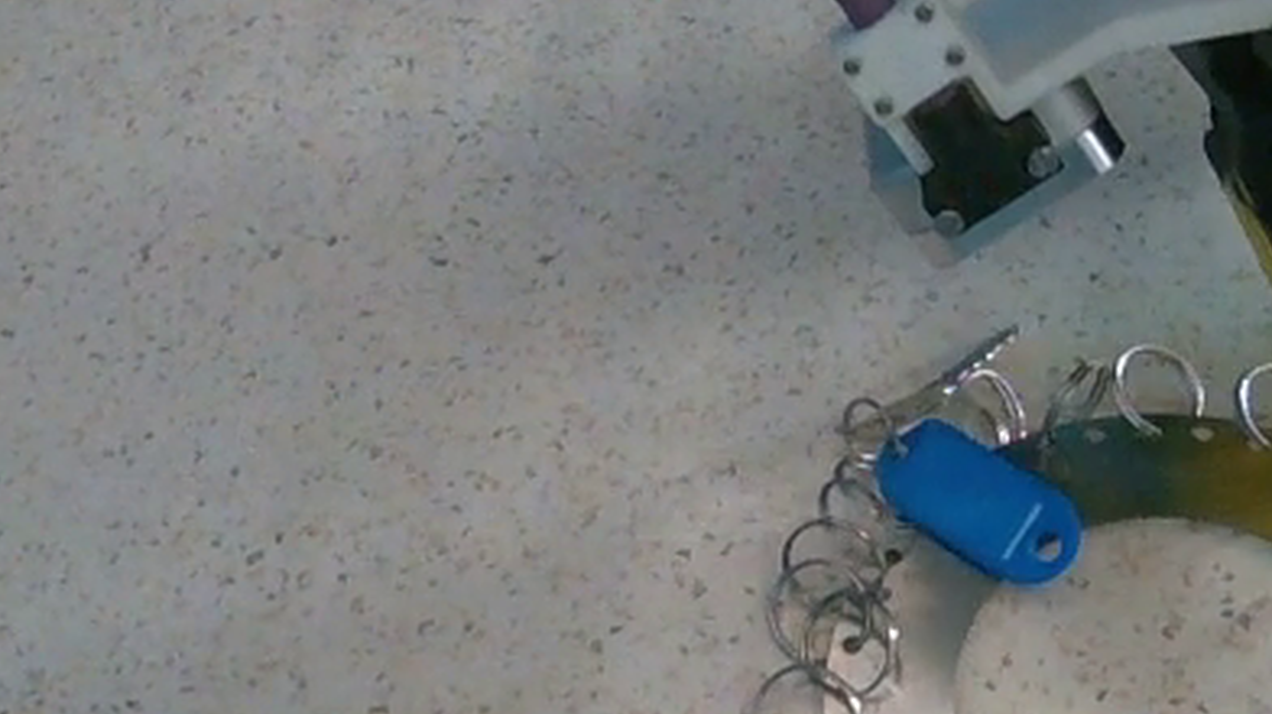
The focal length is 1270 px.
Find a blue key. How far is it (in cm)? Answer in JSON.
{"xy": [994, 514], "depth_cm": 27.1}
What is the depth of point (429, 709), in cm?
28.7
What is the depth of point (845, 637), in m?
0.278
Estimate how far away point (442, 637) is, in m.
0.296
